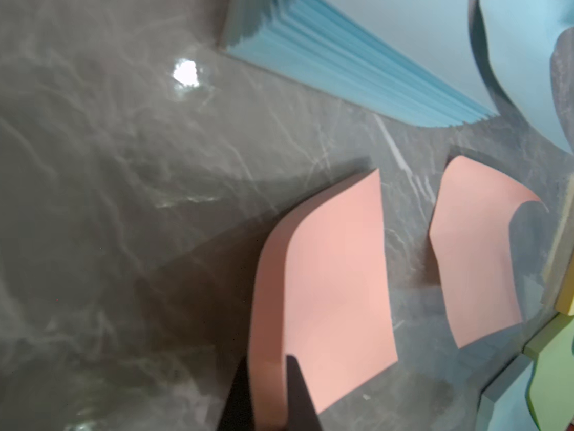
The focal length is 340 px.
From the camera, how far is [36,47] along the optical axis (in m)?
0.057

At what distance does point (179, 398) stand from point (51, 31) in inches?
3.57

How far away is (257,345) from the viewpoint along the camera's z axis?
0.080m

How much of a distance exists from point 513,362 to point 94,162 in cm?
29.6

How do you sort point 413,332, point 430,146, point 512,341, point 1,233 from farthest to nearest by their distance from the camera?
point 512,341, point 413,332, point 430,146, point 1,233

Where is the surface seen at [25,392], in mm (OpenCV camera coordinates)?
(-57, 36, 76)

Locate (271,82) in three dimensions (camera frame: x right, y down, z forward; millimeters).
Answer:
(-4, -33, 87)

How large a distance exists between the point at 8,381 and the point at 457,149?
161 millimetres

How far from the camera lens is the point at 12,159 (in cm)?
6.1

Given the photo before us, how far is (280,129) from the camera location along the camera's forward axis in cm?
9.3

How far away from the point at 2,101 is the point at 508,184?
0.201 metres

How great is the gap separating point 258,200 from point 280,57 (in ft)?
0.119

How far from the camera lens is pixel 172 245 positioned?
0.277 ft

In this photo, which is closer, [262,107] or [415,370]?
[262,107]

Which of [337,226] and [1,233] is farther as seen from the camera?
[337,226]

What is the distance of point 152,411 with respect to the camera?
0.096m

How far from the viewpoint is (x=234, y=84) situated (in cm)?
8.1

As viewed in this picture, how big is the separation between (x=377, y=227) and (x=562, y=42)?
148mm

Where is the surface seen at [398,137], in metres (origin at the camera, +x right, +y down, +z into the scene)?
(0.039, -0.027, 0.122)

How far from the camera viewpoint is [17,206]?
64 millimetres

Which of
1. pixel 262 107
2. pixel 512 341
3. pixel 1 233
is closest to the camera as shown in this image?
pixel 1 233

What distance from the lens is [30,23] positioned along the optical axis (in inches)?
2.19
